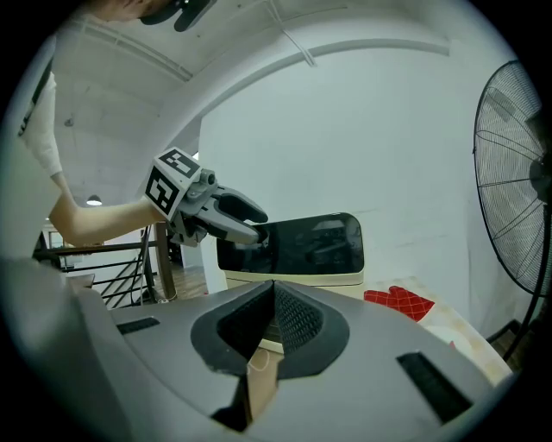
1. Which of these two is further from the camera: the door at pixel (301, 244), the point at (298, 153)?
point at (298, 153)
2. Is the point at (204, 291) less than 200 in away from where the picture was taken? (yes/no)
Yes
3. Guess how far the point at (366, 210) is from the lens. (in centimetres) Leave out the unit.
44
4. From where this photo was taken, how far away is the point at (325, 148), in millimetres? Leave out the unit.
500
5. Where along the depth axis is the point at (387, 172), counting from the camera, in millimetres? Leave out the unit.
397
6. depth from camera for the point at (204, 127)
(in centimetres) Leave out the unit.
89
